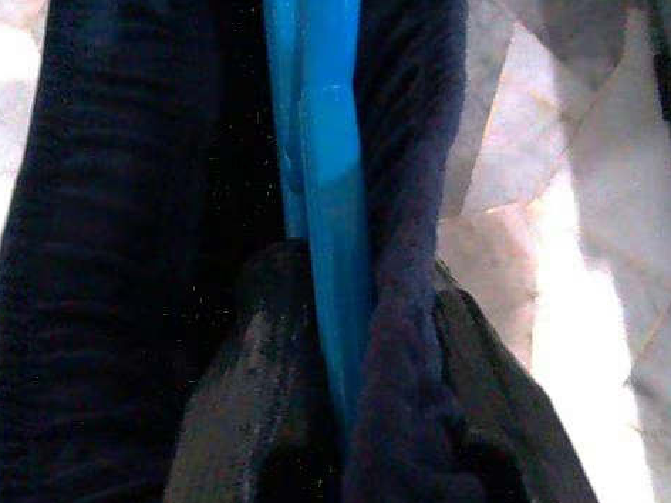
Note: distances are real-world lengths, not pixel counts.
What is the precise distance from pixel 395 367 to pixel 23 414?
68 mm

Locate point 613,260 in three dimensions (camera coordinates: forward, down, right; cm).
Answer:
(85.7, 1.4, 40.1)

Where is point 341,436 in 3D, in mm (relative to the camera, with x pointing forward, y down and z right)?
(65, 21, 1)

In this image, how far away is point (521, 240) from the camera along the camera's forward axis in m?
0.83

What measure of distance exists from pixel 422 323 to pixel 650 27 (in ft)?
3.49

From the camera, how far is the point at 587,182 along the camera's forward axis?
87.4 cm

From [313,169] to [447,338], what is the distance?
2.7 centimetres

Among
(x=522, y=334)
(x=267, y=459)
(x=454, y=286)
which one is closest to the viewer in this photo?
(x=267, y=459)

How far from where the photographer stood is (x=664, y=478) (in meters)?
0.80

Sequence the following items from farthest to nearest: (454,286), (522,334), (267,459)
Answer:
(522,334), (454,286), (267,459)

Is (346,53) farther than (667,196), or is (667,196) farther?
(667,196)

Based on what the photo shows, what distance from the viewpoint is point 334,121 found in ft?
0.25

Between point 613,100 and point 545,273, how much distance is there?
1.017ft

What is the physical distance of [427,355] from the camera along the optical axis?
0.07 metres

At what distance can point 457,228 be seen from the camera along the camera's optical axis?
807 millimetres

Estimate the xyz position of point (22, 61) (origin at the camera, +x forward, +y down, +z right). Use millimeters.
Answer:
(720, -246, -406)

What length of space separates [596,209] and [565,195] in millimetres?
53

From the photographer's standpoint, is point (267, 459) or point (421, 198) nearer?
point (267, 459)

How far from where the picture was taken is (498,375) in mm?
67

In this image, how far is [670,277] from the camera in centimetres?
87.3

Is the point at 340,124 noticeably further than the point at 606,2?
No

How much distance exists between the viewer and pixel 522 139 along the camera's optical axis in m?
0.86
